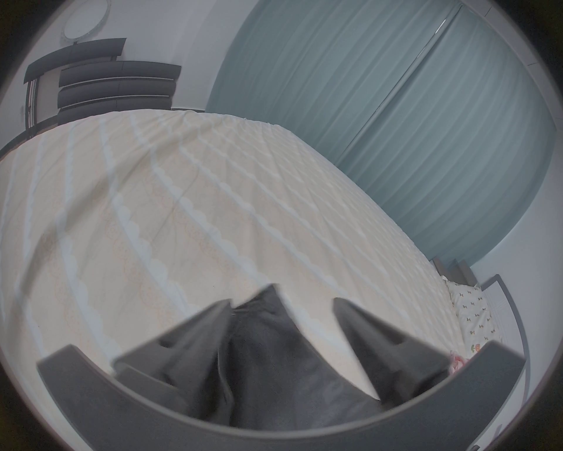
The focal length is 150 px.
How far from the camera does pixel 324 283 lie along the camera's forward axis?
0.696 ft

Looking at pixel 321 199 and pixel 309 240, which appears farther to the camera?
pixel 321 199

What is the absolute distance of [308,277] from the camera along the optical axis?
20.5 cm

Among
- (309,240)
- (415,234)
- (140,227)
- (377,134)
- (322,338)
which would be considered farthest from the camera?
(415,234)

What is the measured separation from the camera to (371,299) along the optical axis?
0.790 ft

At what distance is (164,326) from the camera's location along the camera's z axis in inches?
3.60

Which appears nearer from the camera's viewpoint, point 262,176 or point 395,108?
point 262,176

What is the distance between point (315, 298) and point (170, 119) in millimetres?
509

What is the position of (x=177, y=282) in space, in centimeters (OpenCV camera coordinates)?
(-9.6, 5.3, 12.1)

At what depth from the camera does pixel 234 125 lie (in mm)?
478

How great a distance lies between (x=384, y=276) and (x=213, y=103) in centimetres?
223.3

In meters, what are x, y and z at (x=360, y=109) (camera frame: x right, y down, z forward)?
(0.592, -0.862, 0.876)

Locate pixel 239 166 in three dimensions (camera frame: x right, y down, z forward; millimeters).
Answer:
(-89, -127, 308)

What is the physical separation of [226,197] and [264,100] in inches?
58.66

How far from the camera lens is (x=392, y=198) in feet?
3.393

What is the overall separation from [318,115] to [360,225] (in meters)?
1.077

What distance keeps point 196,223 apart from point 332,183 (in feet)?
1.739

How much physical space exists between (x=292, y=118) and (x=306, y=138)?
0.223 meters

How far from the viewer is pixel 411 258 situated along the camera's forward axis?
1.827 feet

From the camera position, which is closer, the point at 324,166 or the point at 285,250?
the point at 285,250

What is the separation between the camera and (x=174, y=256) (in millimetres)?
134

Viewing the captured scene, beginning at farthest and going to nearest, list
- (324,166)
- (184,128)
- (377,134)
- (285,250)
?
(377,134) > (324,166) > (184,128) > (285,250)

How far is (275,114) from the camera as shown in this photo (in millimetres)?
1207
